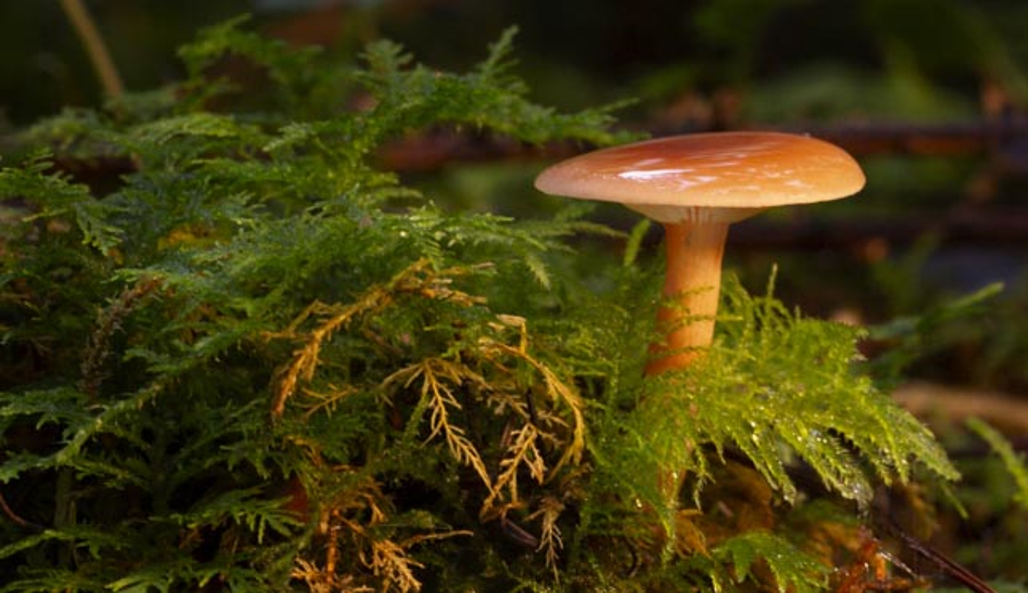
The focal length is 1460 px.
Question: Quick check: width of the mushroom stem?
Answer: 0.8 centimetres.

